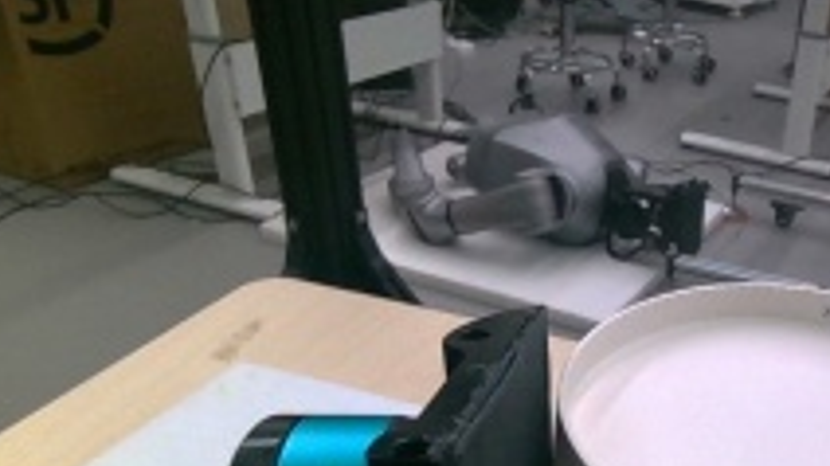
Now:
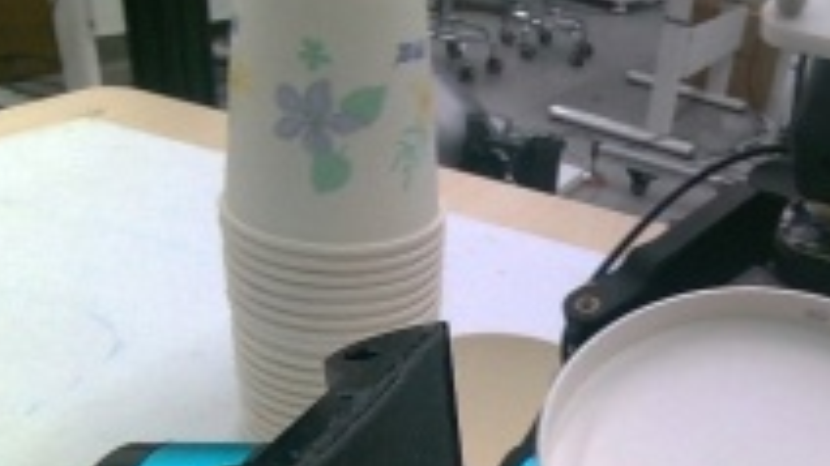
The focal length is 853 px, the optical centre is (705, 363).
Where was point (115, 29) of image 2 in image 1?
[257, 107]
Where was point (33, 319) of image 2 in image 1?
out of view
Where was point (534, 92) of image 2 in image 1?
[660, 116]
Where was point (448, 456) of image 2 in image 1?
on the gripper
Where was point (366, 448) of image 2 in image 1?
on the gripper
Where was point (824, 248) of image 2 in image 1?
out of view
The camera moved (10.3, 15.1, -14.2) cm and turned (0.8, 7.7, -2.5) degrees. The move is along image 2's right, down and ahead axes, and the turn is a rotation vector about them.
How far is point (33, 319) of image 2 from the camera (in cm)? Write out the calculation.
Same point in image 1: out of view, so can't triangulate
Estimated depth ≈ 35.4 cm
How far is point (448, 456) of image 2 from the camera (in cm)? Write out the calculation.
Same point in image 1: it moves with the camera, so can't triangulate
Estimated depth ≈ 9.7 cm
